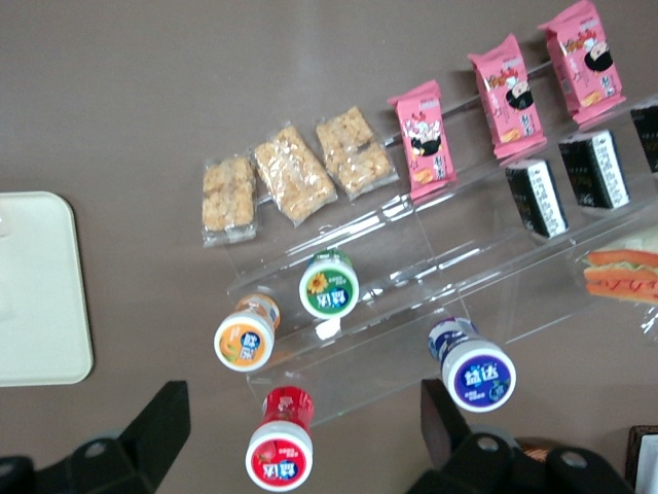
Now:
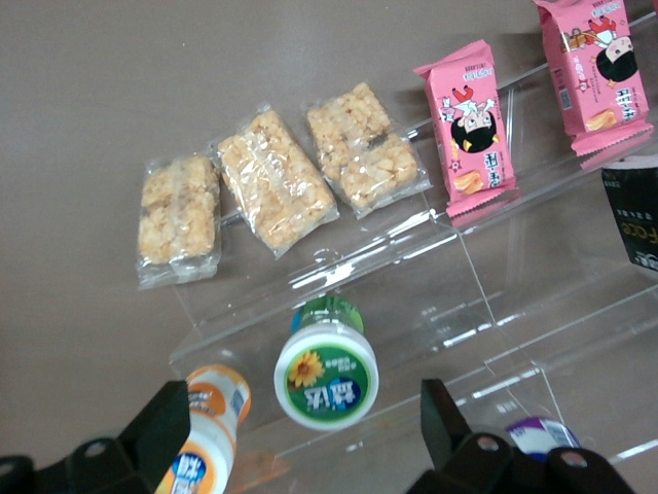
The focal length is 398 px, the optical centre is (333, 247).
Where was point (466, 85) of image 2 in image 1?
[421, 112]
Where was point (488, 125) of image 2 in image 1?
[435, 138]
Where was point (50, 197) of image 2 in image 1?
[135, 185]
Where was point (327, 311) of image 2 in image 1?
[329, 255]
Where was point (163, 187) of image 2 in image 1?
[218, 178]
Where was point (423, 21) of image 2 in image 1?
[397, 62]
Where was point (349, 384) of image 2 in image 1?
[341, 292]
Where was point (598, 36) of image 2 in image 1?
[507, 81]
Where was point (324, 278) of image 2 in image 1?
[327, 241]
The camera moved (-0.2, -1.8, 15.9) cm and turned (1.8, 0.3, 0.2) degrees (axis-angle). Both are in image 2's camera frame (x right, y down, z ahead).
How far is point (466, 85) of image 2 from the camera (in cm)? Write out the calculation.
Same point in image 1: (421, 112)
Lens distortion: small
Corrected for the turn = (421, 112) rotated by (-1.8, -0.3, -0.2) degrees = (417, 126)
Disparity in x = 417 - 466 = -49 px
Pixels from centre = 417 - 333 = 84 px
Depth = (focal length × move right - pixels from centre × move ahead) / disparity = (398 × (-0.2) - 84 × 15.9) / (-49) = (-79.6 - 1335.6) / (-49) = -1415.2 / (-49) = 28.9 cm
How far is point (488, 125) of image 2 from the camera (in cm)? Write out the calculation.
Same point in image 1: (435, 138)
Lens distortion: small
Corrected for the turn = (435, 138) rotated by (-1.8, -0.3, -0.2) degrees = (432, 151)
Disparity in x = 432 - 488 = -56 px
Pixels from centre = 432 - 333 = 99 px
Depth = (focal length × move right - pixels from centre × move ahead) / disparity = (398 × (-0.2) - 99 × 15.9) / (-56) = (-79.6 - 1574.1) / (-56) = -1653.7 / (-56) = 29.5 cm
